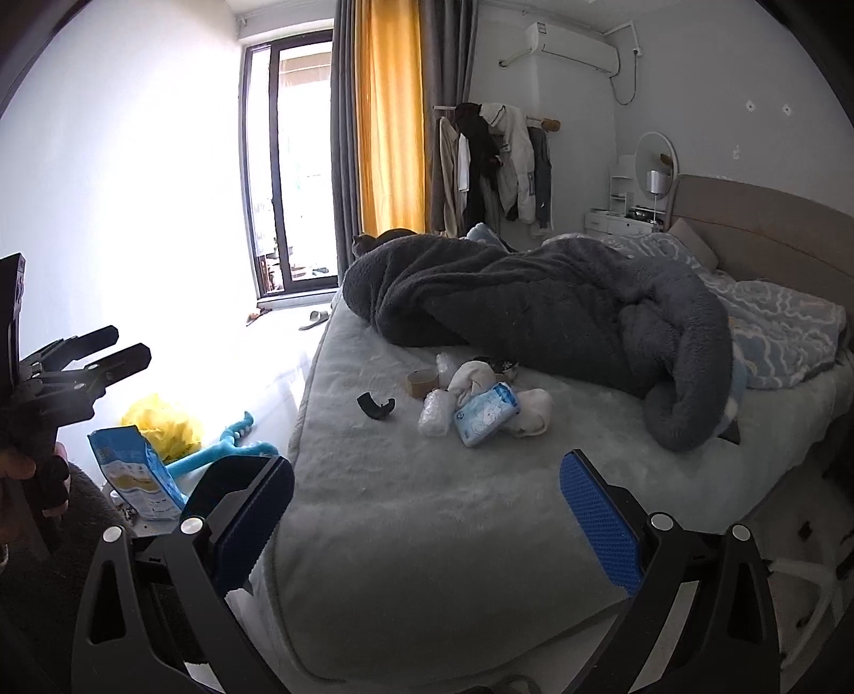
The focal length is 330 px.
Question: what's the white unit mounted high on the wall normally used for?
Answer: it's an air conditioner, used for cooling or heating the room.

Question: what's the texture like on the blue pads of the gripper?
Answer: the blue pads have a fine, ridged texture.

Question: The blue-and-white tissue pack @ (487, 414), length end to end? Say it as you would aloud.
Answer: Eight centimetres

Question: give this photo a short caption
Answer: a messy bedroom seen past a gripper

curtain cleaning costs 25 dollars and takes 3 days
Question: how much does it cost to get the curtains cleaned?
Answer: it costs 25 dollars.

